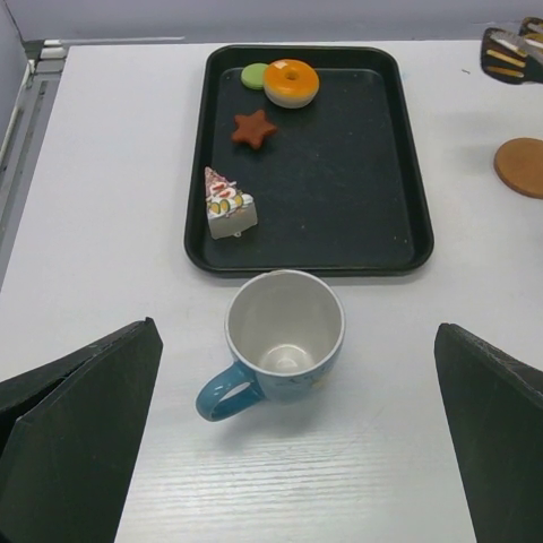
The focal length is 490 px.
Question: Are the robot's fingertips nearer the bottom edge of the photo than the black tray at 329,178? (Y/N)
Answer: Y.

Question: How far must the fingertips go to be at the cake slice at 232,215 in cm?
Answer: About 33.6 cm.

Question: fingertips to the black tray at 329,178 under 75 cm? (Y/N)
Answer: Y

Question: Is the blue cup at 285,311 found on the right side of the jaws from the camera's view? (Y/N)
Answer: N

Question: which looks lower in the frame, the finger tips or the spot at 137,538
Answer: The spot at 137,538.

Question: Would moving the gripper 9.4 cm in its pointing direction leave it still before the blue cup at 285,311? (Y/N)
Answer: Y

